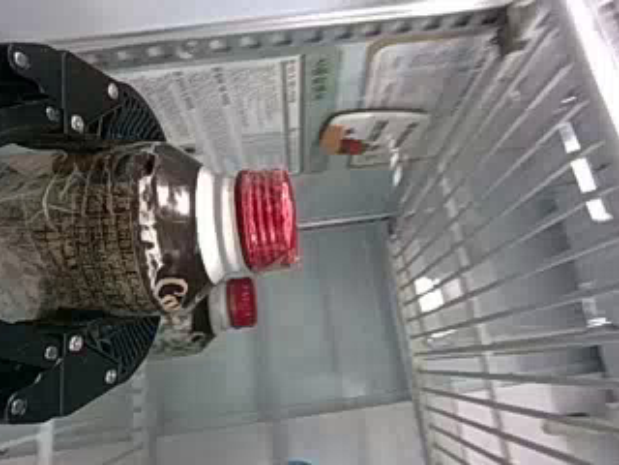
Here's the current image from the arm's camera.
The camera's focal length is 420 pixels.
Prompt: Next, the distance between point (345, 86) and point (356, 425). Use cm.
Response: 32.7 cm

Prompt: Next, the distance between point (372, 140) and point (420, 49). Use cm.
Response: 7.9 cm

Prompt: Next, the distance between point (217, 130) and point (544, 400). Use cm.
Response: 40.7 cm

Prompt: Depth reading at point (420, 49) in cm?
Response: 21.3 cm

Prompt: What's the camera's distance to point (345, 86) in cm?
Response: 23.5 cm

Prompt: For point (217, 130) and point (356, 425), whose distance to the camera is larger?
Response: point (356, 425)

